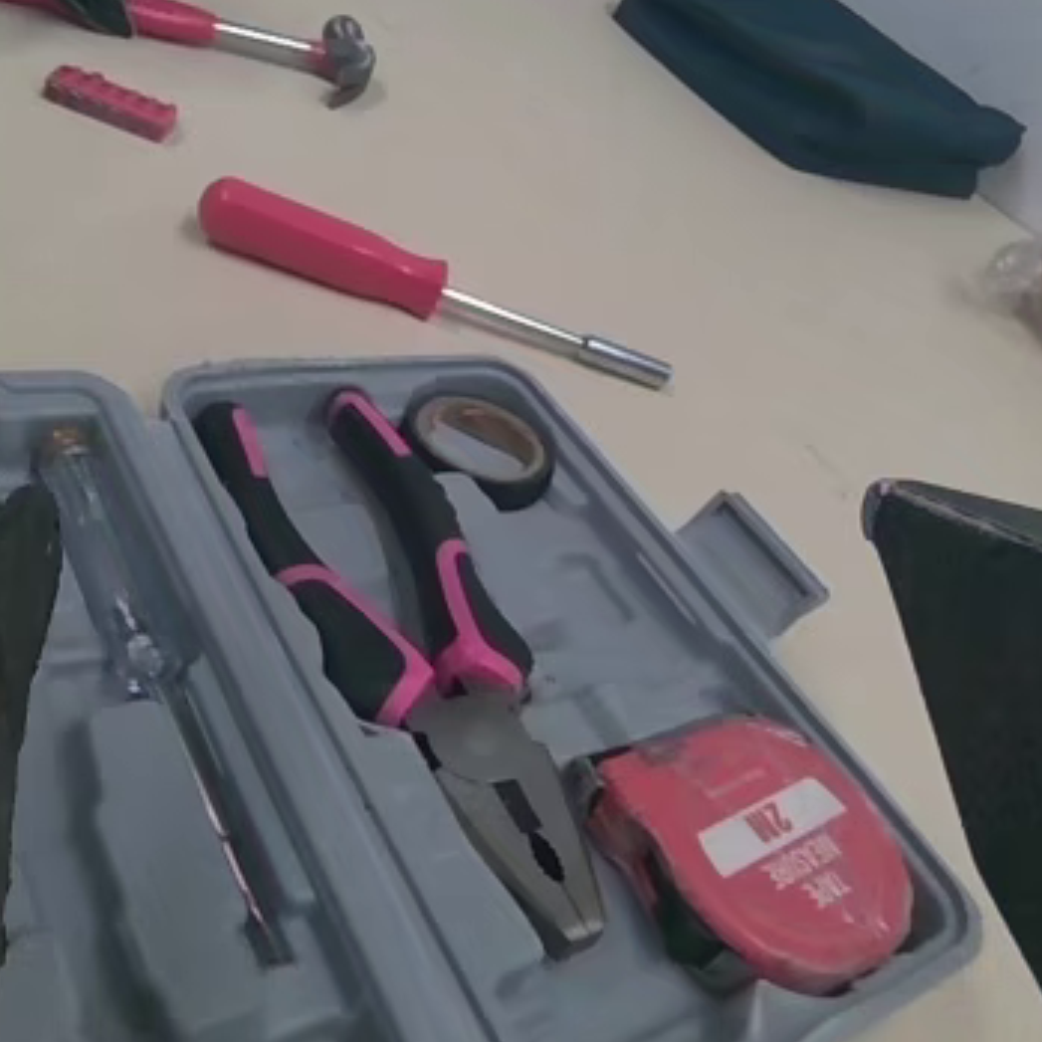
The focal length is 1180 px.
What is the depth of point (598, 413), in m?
0.389
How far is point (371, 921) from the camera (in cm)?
19.9
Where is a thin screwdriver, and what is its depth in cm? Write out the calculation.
Pixel: (258, 225)
Edges: (202, 202), (663, 384)
Apparent size = √((663 − 202)² + (384 − 202)²) = 496 px
Real size ≈ 17.1 cm
Distance from the camera = focal length × real size ÷ apparent size = 1180 × 17.1 ÷ 496 = 40.7 cm
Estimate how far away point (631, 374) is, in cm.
41.3
